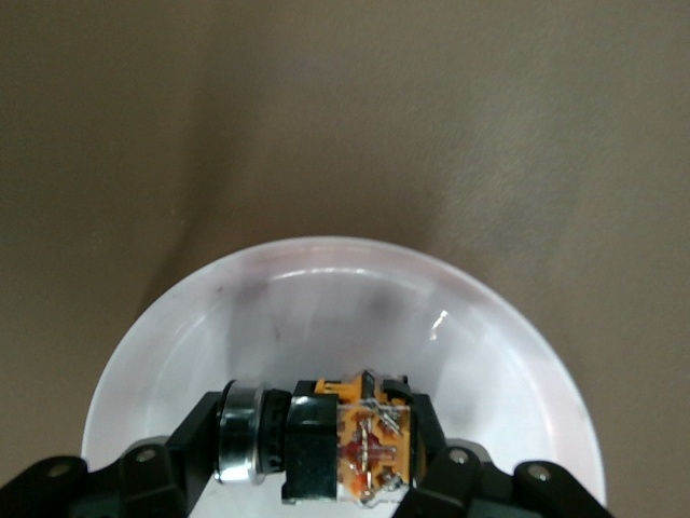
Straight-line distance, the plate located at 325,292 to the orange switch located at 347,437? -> Approximately 0.051 metres.
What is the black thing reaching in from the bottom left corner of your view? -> A finger of your gripper
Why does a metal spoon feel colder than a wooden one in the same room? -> Metal conducts heat away from your hand faster than wood does.
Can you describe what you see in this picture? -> Two black gripper fingers are on either side of a black, silver and orange electrical-looking part with a clear cover, above a shiny whitish plate on a plain brownish surface.
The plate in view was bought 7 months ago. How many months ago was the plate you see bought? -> 7 months ago
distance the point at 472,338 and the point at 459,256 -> Approximately 0.030 metres.
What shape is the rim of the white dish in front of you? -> The rim of the dish is round.
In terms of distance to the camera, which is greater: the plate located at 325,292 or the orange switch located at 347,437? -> The plate.
